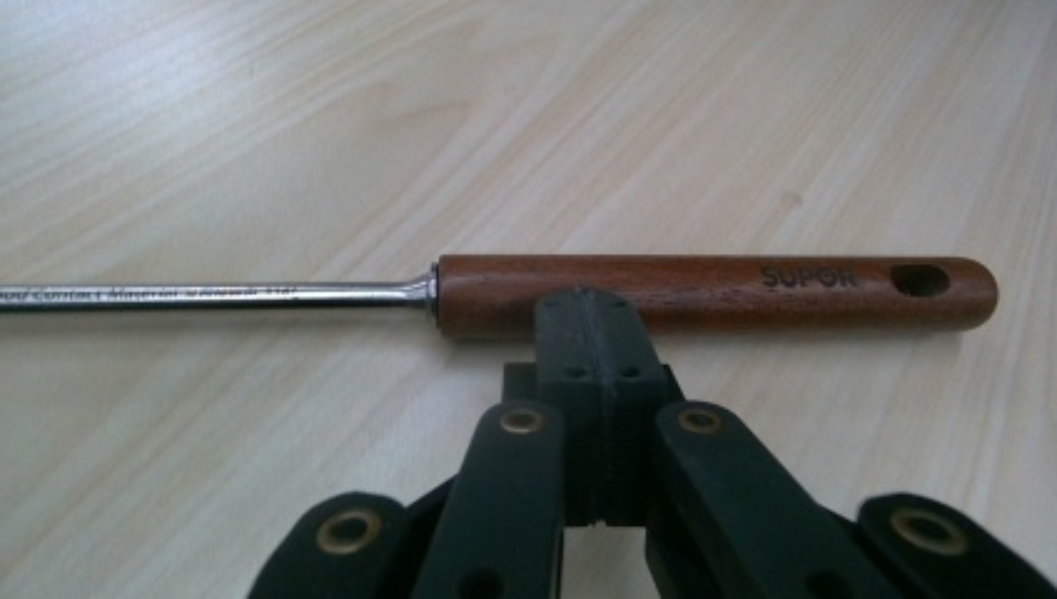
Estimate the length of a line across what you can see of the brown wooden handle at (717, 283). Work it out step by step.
Actual size ≈ 1.6 cm
Edges: (717, 258), (717, 330)
Apparent size = 330 − 258 = 72 px
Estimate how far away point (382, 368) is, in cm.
11.5
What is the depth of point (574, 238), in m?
0.136
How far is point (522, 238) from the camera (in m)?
0.134
